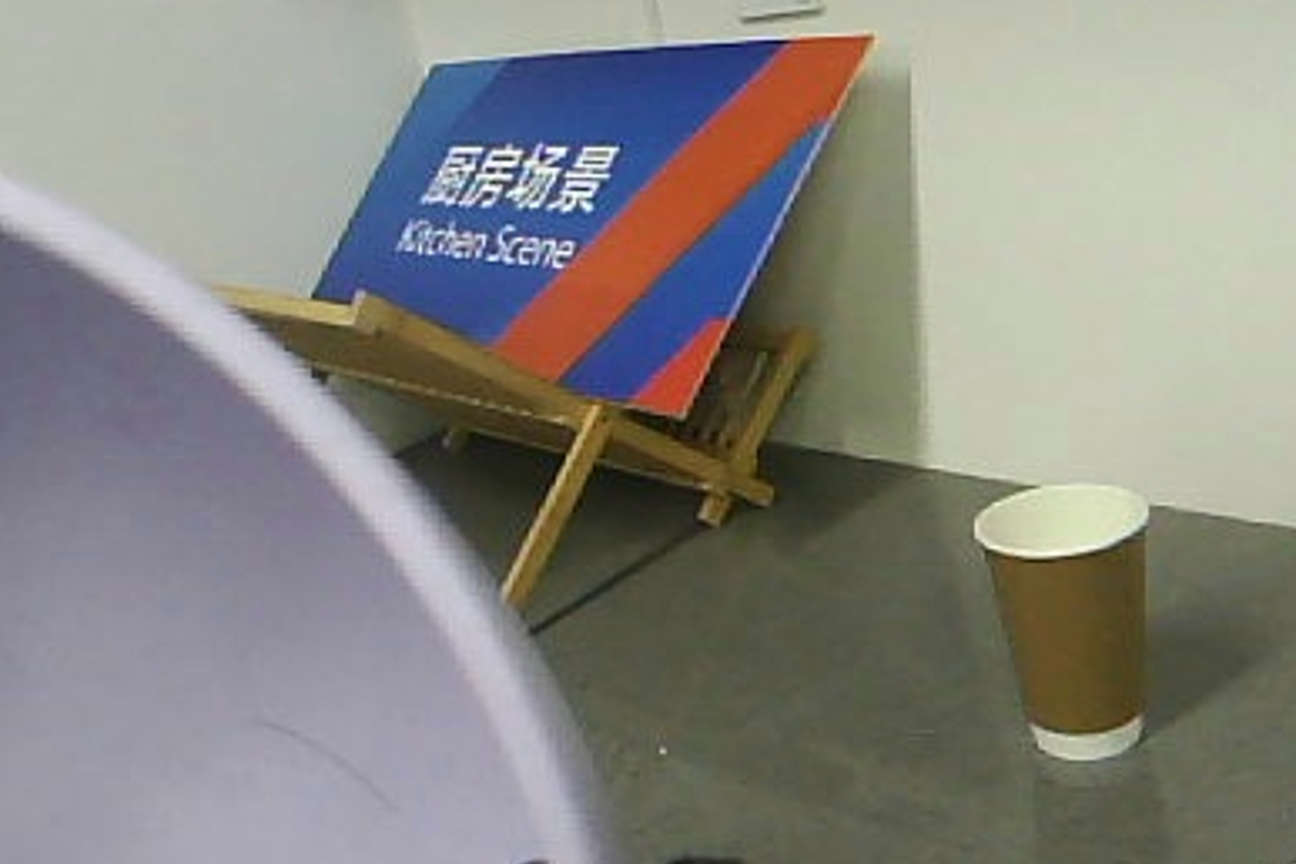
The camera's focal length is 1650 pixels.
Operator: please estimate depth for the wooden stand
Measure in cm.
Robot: 115.1 cm
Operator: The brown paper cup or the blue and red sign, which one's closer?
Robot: the brown paper cup
